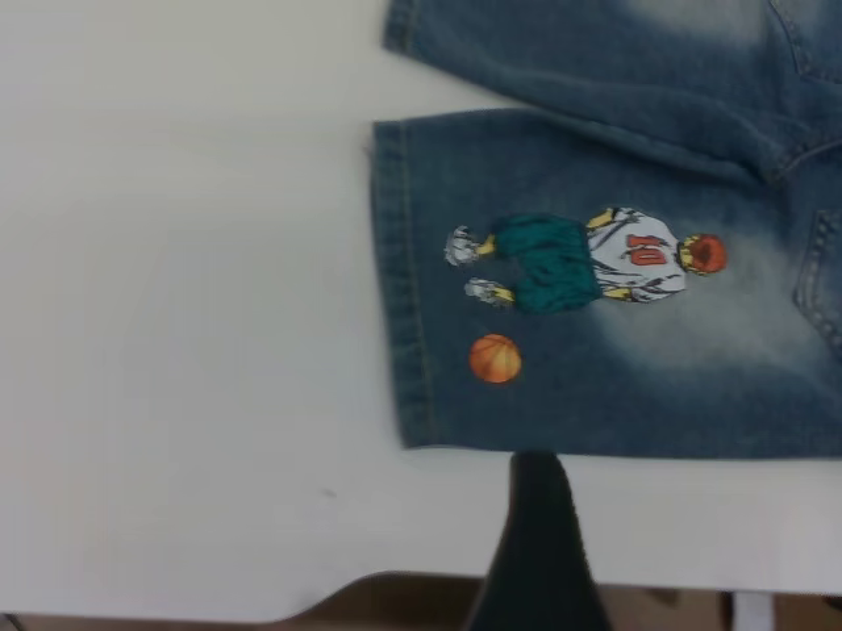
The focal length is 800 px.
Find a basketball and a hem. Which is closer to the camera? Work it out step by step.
Basketball: at (495, 358), depth ≈ 38.7 cm
Hem: at (390, 183), depth ≈ 42.9 cm
Compare the depths: 38.7 < 42.9
Closer: basketball
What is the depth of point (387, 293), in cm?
40.1
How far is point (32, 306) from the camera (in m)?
0.387
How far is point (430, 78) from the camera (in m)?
0.462
